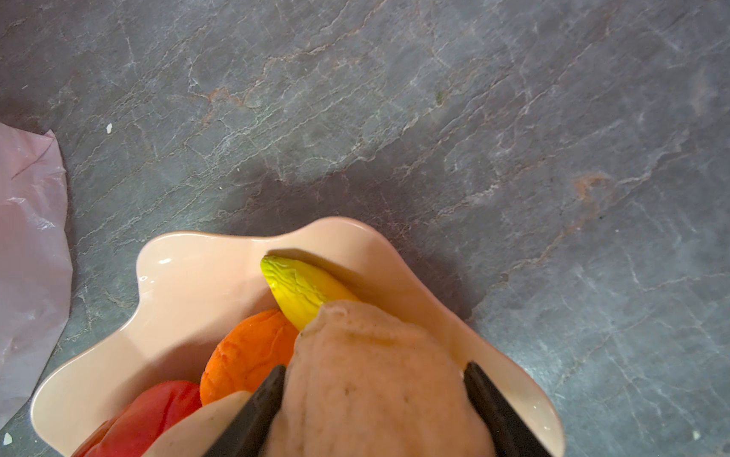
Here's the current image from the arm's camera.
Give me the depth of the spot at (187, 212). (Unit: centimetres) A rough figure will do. 21 centimeters
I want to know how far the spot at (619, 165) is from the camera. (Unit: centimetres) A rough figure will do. 16 centimeters
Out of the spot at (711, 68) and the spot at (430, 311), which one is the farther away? The spot at (711, 68)
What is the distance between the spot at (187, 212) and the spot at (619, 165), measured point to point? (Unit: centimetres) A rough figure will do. 28 centimeters
